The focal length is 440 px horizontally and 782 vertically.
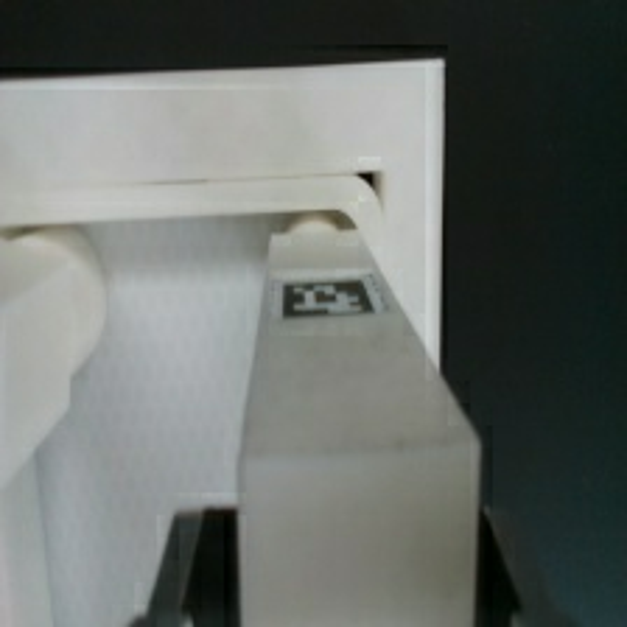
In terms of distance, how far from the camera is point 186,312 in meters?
0.187

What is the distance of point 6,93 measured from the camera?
149 mm

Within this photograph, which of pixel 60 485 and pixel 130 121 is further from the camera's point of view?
pixel 60 485

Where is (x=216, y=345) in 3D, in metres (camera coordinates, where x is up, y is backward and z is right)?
(-0.009, -0.189, -0.043)

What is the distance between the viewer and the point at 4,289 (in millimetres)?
127

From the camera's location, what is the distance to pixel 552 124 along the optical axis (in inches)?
7.19

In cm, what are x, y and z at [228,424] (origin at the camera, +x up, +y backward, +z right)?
(-2.8, -19.3, -3.9)

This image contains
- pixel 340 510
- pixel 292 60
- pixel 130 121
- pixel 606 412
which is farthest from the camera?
pixel 606 412

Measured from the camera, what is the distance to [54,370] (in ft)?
0.487

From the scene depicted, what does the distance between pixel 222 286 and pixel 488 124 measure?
11.6cm

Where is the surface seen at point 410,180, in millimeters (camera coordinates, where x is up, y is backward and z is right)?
(26, -157, 33)

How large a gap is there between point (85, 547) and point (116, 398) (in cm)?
4.3

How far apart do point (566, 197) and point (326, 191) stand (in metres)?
0.105

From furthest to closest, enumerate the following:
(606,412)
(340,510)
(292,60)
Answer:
1. (606,412)
2. (292,60)
3. (340,510)

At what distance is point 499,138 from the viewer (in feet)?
0.600

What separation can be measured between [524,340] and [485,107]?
0.059m

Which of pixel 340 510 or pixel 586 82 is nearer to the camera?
pixel 340 510

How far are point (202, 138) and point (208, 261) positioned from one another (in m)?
0.039

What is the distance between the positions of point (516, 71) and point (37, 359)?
18.4 centimetres

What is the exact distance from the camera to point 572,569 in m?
0.207

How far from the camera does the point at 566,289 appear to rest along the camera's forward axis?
0.627 ft

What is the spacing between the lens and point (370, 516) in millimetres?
65

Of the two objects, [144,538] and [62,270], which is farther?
[144,538]
